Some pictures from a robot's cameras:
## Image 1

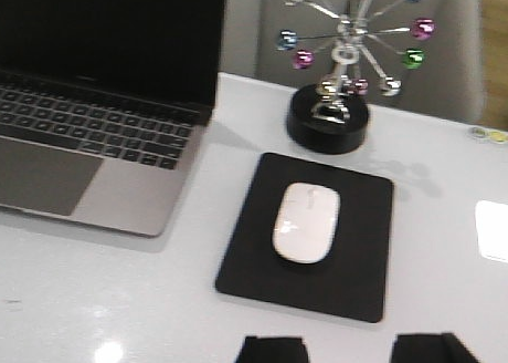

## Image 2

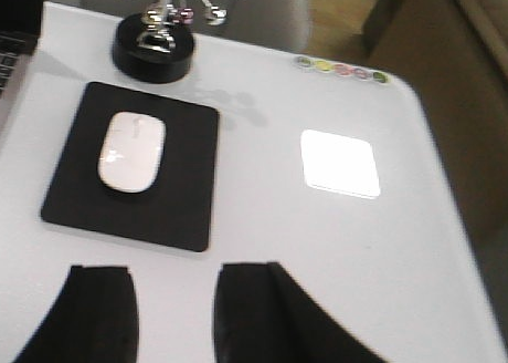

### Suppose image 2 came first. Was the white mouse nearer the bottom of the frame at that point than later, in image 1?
no

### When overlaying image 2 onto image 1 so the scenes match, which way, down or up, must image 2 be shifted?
down

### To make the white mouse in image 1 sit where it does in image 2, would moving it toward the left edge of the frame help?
yes

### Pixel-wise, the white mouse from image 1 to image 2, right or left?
left

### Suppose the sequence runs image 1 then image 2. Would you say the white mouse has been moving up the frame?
yes

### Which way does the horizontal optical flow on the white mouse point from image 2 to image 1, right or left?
right

